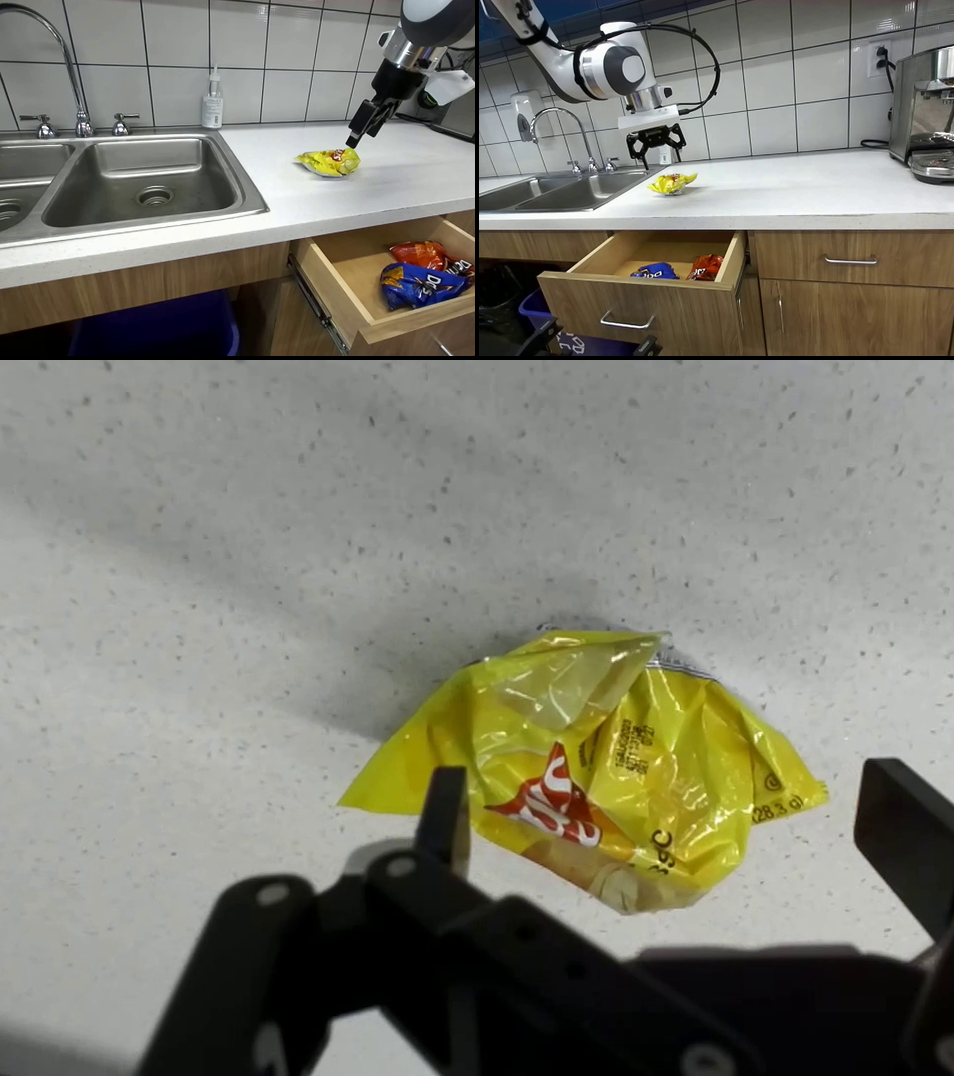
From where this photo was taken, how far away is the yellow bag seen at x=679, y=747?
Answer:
253 millimetres.
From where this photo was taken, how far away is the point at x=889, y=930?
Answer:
319 millimetres.
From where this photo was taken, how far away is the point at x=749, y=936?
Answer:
334 millimetres.
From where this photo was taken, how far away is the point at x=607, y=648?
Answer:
242 millimetres.
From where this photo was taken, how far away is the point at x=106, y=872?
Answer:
371 millimetres.
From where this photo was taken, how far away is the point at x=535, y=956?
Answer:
88 millimetres.
